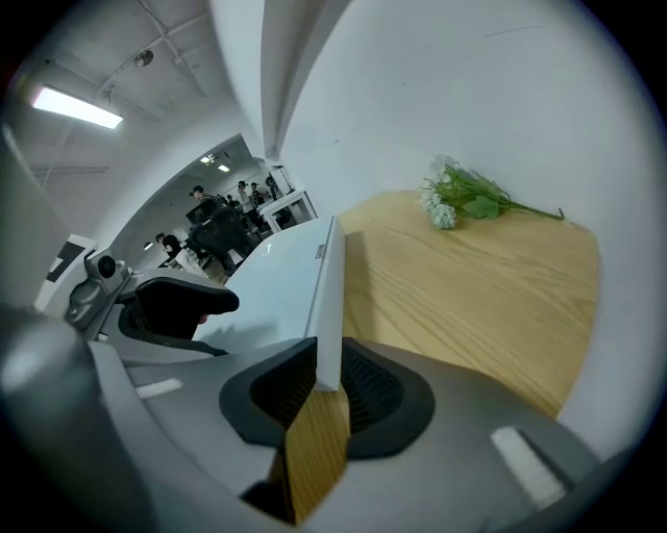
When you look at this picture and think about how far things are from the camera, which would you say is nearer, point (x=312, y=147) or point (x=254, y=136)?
Point (x=312, y=147)
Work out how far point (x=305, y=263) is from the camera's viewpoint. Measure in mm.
217 mm
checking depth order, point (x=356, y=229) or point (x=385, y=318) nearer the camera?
Point (x=385, y=318)
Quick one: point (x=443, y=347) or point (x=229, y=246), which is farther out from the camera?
Point (x=229, y=246)
